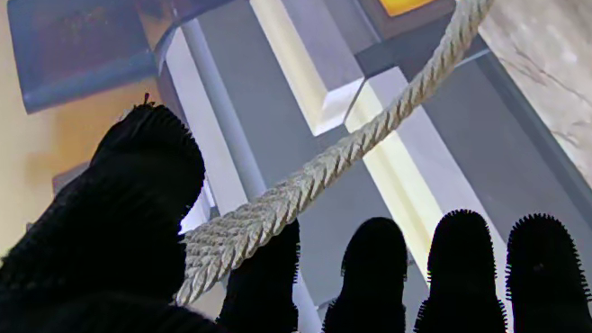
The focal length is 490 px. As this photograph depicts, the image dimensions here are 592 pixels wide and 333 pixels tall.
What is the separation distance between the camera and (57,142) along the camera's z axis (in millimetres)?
489

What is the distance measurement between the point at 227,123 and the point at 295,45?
9.9cm

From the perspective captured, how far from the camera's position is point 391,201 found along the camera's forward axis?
398 millimetres

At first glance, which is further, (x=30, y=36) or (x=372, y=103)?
(x=30, y=36)

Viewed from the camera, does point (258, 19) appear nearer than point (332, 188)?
No

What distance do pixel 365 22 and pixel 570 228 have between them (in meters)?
0.255

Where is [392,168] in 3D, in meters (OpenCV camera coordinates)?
(0.081, 0.002, 0.406)

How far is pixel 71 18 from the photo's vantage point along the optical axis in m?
0.539

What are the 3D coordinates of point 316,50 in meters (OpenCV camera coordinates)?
(0.020, -0.110, 0.460)

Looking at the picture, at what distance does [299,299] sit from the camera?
0.387m

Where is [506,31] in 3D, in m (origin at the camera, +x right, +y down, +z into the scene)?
(0.171, -0.109, 0.379)

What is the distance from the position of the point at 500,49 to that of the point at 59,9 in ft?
1.512

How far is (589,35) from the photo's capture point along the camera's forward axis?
0.262 meters

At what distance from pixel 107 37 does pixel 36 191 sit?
16.7cm

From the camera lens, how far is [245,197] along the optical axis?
1.397 feet

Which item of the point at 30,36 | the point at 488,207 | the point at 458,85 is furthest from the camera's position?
the point at 30,36

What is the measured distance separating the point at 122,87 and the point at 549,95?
1.275 ft

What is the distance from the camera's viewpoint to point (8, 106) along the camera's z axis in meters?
0.518

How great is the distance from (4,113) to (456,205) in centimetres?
44.6

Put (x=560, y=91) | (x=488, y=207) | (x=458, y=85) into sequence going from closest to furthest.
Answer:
(x=560, y=91)
(x=488, y=207)
(x=458, y=85)

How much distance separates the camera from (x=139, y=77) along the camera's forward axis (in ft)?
1.618

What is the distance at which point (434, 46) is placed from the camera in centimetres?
44.4

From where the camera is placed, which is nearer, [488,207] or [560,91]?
[560,91]
